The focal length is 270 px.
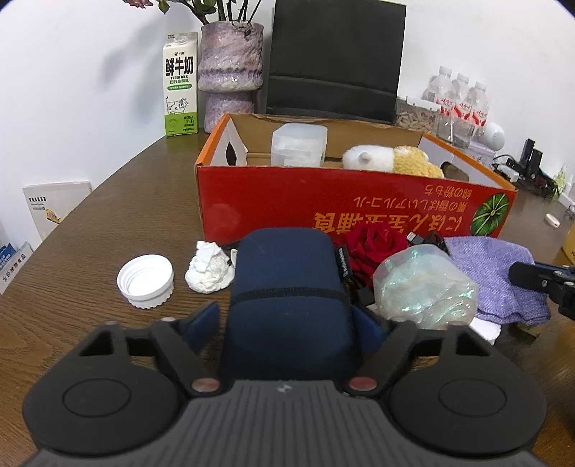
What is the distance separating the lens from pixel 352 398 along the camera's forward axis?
0.174ft

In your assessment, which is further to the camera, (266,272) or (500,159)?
(500,159)

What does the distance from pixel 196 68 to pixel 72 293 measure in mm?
487

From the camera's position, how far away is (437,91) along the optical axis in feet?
1.60

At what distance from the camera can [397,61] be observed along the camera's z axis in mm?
402

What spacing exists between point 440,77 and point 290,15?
14.92 inches

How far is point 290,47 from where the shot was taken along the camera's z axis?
409 millimetres

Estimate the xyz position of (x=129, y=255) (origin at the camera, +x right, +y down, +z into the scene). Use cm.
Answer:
(-13.5, 1.3, 20.4)

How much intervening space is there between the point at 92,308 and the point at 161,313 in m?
0.06

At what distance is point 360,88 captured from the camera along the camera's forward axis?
0.45m

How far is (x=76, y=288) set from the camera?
0.17 metres

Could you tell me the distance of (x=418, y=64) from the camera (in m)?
0.49

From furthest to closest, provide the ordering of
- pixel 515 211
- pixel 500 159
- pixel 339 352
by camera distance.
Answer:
pixel 500 159 → pixel 515 211 → pixel 339 352

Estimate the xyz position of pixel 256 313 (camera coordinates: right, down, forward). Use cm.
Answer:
(-1.4, 3.6, 12.9)

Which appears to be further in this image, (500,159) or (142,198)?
(500,159)

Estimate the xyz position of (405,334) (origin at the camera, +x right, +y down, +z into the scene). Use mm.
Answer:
(42, 33, 83)

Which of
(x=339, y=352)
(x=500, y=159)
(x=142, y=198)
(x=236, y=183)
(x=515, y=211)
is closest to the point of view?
(x=339, y=352)

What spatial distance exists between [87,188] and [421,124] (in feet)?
3.16

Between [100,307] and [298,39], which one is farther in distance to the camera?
[298,39]

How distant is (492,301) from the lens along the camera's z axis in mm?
148

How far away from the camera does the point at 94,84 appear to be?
0.51m

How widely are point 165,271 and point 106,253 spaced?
8.6 cm

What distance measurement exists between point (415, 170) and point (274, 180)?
0.630 feet
